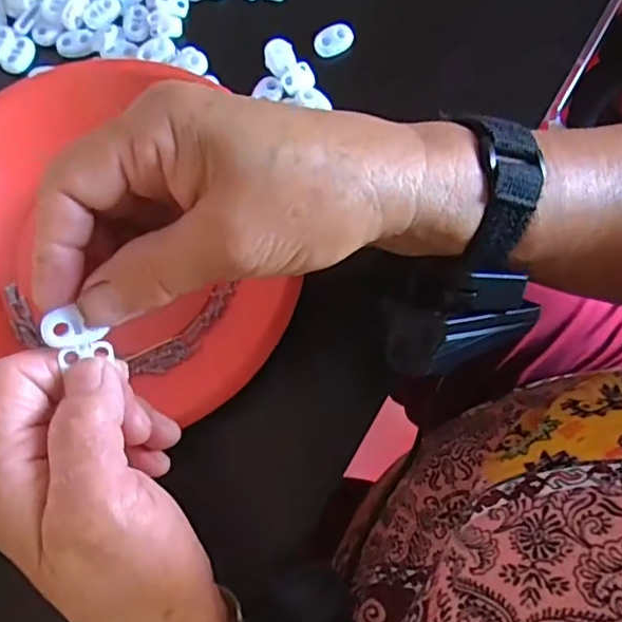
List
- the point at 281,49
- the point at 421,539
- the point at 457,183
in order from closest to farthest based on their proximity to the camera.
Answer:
the point at 457,183 < the point at 421,539 < the point at 281,49

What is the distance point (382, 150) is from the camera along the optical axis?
19.7 centimetres

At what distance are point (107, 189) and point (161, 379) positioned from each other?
0.426 feet

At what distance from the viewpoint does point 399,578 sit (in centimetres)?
27.1

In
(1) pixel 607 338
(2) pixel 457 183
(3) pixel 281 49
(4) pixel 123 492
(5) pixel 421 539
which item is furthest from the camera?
(1) pixel 607 338

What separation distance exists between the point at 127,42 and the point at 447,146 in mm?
222

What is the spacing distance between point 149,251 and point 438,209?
0.324 feet

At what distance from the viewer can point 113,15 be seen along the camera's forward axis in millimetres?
347

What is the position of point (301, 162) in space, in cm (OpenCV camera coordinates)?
(-0.3, -4.6, 18.6)

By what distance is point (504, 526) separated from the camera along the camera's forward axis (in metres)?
0.209

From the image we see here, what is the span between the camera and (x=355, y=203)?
193 mm

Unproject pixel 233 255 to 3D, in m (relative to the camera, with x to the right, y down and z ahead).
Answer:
(-0.024, -0.017, 0.188)

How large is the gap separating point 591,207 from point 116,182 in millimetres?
173

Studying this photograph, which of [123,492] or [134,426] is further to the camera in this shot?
[134,426]

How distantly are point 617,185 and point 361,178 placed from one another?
111 mm

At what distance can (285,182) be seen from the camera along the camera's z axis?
0.185m

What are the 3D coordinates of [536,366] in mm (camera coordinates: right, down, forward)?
(144, 36, 385)

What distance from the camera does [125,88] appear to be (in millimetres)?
327

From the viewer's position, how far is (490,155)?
0.694ft

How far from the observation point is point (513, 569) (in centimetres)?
19.8

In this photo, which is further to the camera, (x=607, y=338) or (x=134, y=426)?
(x=607, y=338)

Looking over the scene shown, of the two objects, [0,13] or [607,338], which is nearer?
[0,13]

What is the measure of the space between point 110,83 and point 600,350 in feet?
1.105
